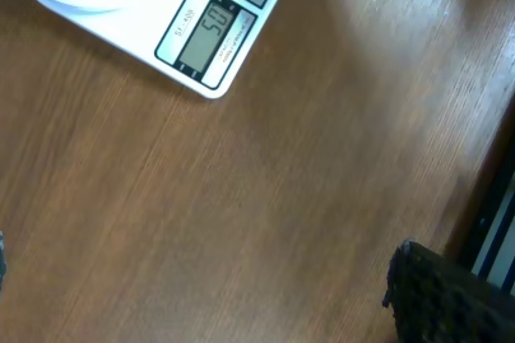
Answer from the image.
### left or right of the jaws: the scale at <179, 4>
Left, as far as I can tell.

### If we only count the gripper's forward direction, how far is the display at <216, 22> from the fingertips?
Close to 24.6 centimetres.

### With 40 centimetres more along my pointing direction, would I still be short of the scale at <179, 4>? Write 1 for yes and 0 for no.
0

